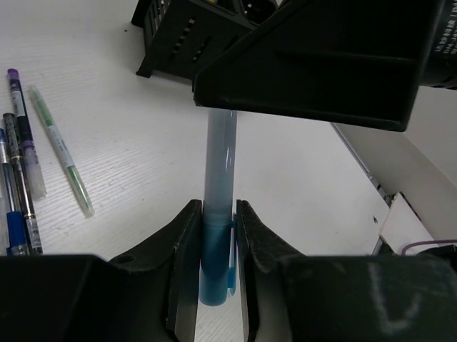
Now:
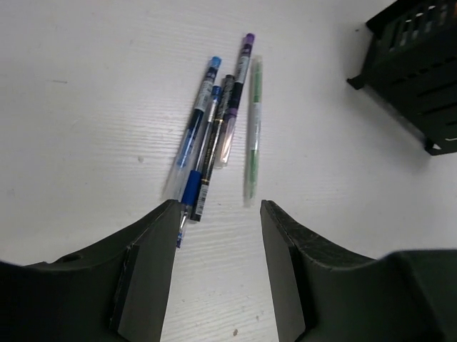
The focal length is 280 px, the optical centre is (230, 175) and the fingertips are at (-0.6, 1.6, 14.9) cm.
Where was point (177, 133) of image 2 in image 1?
out of view
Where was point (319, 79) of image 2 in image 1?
[109, 82]
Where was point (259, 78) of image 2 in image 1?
[42, 104]
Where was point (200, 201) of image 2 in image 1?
[33, 235]
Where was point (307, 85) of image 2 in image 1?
[98, 91]
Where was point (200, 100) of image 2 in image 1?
out of view
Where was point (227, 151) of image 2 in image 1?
[41, 180]
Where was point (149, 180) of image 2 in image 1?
out of view
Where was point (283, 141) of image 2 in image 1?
[98, 147]
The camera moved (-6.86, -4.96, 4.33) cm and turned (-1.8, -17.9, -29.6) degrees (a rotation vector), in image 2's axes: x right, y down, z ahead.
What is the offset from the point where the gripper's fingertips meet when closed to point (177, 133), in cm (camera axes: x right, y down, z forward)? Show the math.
Same point in image 1: out of view, so can't triangulate
Estimated depth ≈ 24.4 cm
Right of the camera = (x - centre x) · depth / focal length = (177 - 230) · 24.4 / 280 = -4.6 cm
Down from the camera = (y - centre y) · depth / focal length = (133 - 175) · 24.4 / 280 = -3.7 cm
From the fingertips = (right, down, depth) - fingertips = (-4.6, -3.7, 24.4) - (-0.6, 1.6, 14.9) = (-4.0, -5.3, 9.5) cm
Between the fingers? no
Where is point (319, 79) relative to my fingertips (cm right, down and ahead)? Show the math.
Same point in image 1: (109, 82)
Lens distortion: small
Without the rotation = (109, 82) rotated by (1.8, 17.9, 29.6) degrees = (258, 53)
Disparity in x = 258 - 319 = -61 px
Pixels from centre = 258 - 230 = 28 px
Depth = (focal length · move right - pixels from centre · move ahead) / disparity = (280 · (-6.86) - 28 · 4.33) / (-61) = (-1920.8 - 121.24) / (-61) = -2042.04 / (-61) = 33.5 cm
Right of the camera = (x - centre x) · depth / focal length = (319 - 230) · 33.5 / 280 = 10.6 cm
Down from the camera = (y - centre y) · depth / focal length = (79 - 175) · 33.5 / 280 = -11.5 cm
From the fingertips = (right, down, depth) - fingertips = (10.6, -11.5, 33.5) - (-0.6, 1.6, 14.9) = (11.2, -13.1, 18.6) cm
Between the fingers? no
